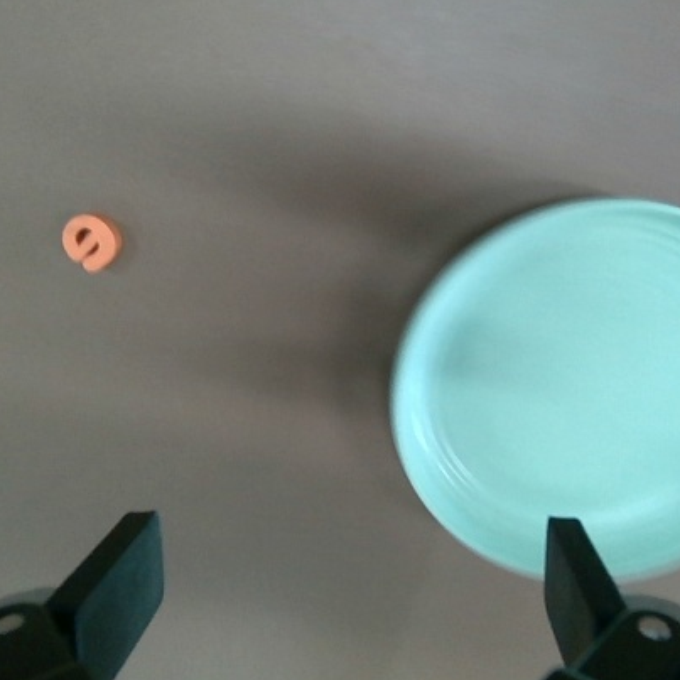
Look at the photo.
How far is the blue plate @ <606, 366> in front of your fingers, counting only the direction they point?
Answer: 166 mm
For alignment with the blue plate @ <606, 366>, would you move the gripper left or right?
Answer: Right
